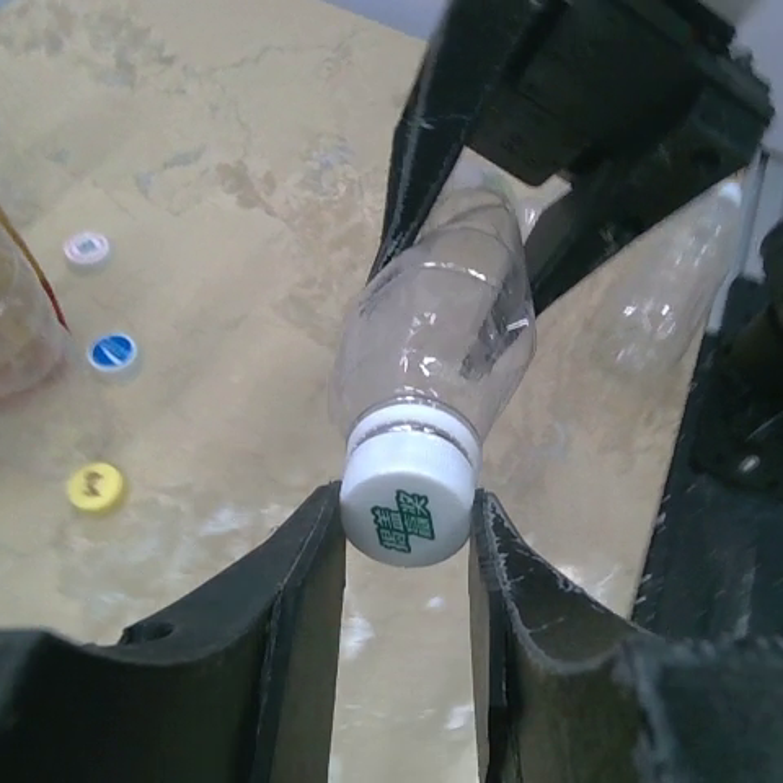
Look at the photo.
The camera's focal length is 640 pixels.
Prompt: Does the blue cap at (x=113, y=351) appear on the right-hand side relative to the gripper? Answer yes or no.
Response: No.

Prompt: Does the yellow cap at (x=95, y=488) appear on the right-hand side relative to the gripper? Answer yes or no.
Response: No.

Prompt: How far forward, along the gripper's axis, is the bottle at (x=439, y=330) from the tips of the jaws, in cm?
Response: 3.9 centimeters.

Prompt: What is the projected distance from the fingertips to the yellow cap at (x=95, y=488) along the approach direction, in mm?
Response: 120 millimeters.

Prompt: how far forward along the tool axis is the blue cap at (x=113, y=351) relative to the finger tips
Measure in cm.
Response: 20.9 centimeters.

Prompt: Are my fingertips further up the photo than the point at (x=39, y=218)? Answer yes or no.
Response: No.

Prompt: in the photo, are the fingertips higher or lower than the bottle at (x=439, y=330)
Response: Lower.

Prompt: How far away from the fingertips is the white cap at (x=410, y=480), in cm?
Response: 2.1 centimeters.

